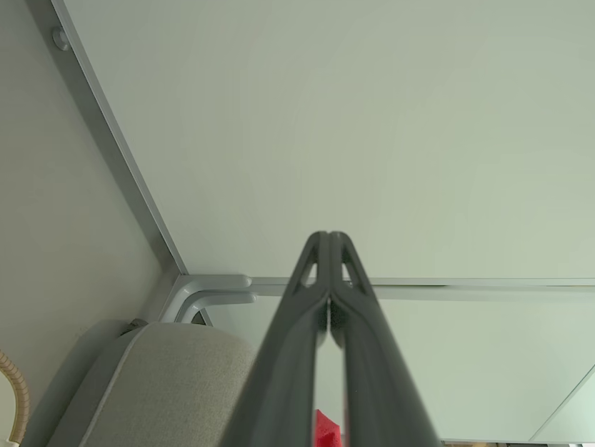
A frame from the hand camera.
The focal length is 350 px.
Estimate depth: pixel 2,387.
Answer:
Approximately 0.365 metres.
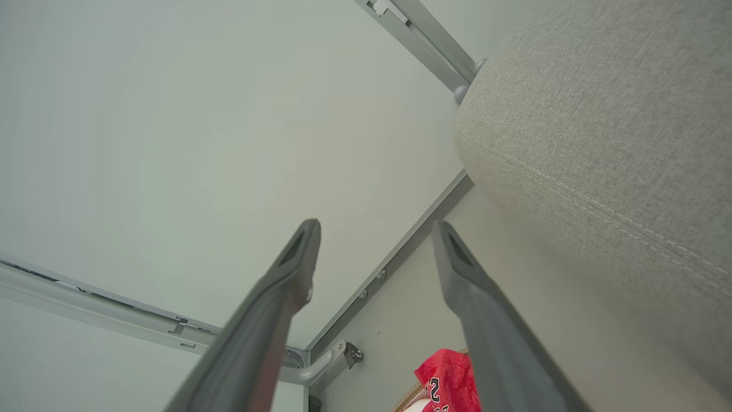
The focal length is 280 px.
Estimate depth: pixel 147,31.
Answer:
Approximately 0.502 metres.
